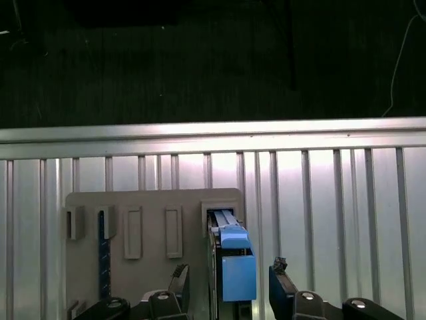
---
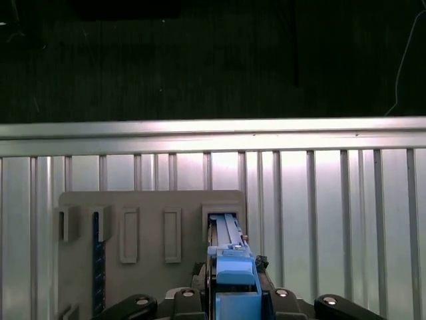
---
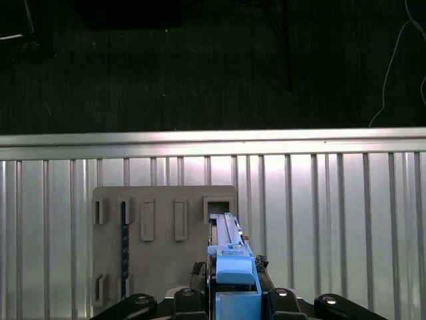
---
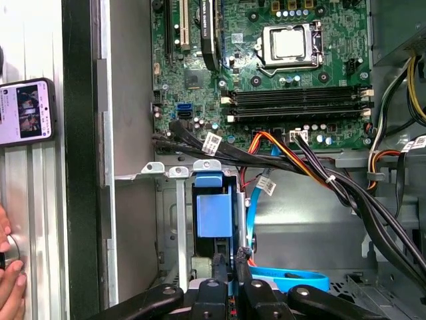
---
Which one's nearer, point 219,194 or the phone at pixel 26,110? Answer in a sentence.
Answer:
Point 219,194 is closer to the camera.
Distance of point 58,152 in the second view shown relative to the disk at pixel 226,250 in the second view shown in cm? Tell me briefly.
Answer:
~23.9 cm
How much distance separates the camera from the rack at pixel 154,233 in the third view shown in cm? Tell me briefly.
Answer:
About 37.0 cm.
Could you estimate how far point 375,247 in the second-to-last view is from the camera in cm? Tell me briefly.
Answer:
Close to 39.1 cm.
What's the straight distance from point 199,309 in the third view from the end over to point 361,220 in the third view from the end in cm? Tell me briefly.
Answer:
roughly 26.9 cm
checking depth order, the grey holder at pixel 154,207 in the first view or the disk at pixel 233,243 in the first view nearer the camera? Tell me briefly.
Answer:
Looks like the disk.
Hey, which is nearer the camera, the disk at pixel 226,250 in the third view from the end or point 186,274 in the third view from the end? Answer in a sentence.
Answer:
That would be the disk at pixel 226,250 in the third view from the end.
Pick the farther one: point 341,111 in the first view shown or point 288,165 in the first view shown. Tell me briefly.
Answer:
Farther: point 341,111 in the first view shown
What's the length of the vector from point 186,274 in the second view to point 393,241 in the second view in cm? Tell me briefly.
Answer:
Best guess: 24.3 cm.
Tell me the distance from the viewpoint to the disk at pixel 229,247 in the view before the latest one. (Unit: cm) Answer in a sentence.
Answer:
That's 16.4 cm.
